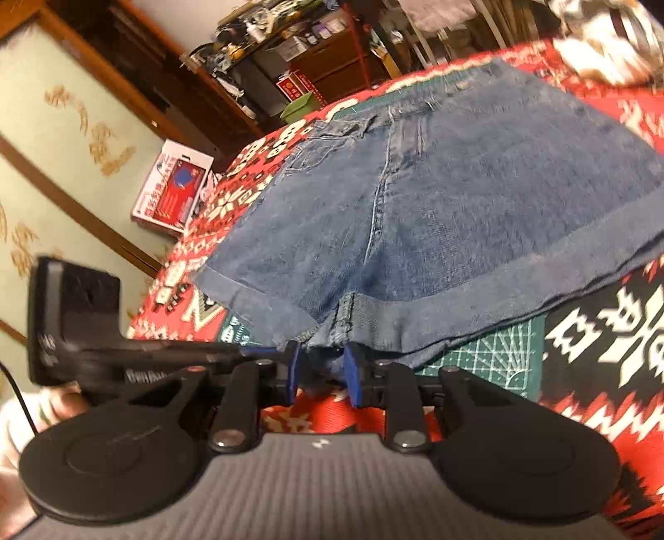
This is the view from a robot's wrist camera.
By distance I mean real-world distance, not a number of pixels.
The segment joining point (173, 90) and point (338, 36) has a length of 178.7 cm.
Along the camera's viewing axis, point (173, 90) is 229.9 cm out.
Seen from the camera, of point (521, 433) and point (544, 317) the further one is point (544, 317).
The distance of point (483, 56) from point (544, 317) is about 44.6 cm.
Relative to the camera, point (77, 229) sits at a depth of 123.6 cm.
